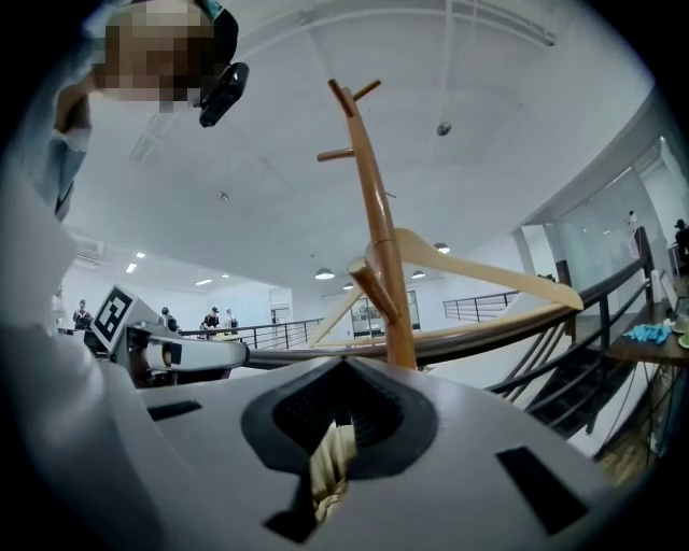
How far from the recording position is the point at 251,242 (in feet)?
12.394

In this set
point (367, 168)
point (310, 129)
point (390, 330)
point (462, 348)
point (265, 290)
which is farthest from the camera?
point (265, 290)

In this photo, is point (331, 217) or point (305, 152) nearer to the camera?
point (305, 152)

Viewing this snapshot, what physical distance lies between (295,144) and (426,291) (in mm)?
6119

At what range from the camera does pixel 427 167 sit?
8.498 ft

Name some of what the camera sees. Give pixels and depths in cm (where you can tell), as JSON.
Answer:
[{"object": "coat rack", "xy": [382, 238], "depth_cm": 18.9}, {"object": "umbrella", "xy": [331, 464]}]

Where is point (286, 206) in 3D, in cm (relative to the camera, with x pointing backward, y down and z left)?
(-323.0, -151.6, 130.7)

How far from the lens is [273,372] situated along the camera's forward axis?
7.7 centimetres

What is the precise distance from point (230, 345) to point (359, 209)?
3898 millimetres

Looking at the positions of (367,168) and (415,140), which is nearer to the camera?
(367,168)

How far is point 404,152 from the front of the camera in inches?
90.71

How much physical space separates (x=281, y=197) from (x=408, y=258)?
3.499 m

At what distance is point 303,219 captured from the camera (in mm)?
3703

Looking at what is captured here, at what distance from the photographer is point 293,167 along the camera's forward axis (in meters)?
2.395

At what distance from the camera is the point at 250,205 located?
2.956 meters

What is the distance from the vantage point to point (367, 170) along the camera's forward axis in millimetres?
214

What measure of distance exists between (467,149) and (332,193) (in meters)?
2.745

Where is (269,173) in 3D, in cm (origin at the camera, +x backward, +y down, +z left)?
(-239.9, -178.7, 135.4)
